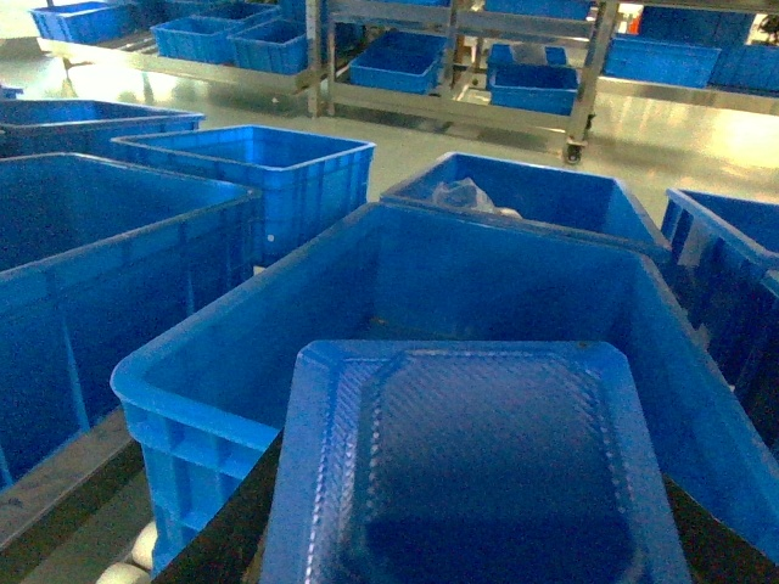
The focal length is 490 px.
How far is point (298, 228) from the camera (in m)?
0.794
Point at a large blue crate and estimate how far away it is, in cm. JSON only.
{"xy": [402, 270], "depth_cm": 61.8}
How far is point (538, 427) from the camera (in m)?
0.066
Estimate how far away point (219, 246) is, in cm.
54.8
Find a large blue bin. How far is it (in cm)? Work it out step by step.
Position in the image: (548, 449)
Opposite edges: (280, 462), (656, 462)
Size in pixels = 656 - 280 = 376 px
Actual size ≈ 5.0 cm
Distance = focal length * actual size / size in pixels = 490 * 5.0 / 376 = 6.5 cm
